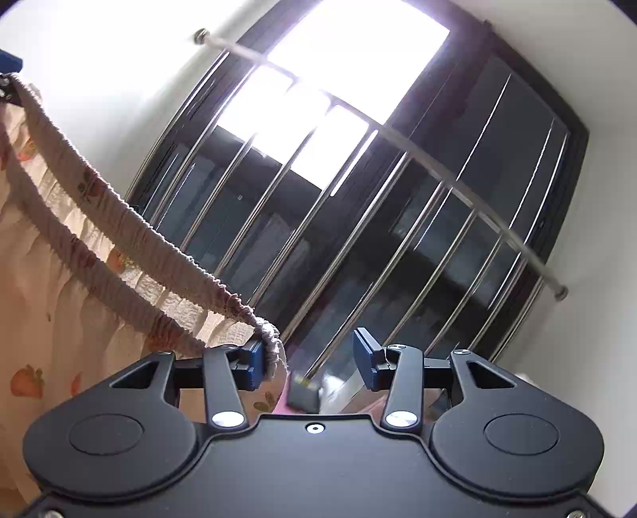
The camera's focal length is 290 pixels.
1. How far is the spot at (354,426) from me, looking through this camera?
55mm
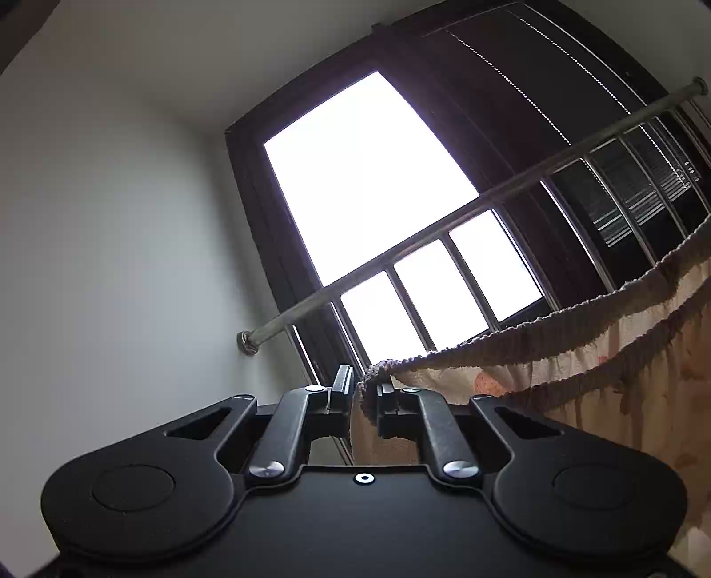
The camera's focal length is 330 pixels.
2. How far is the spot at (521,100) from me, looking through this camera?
762mm
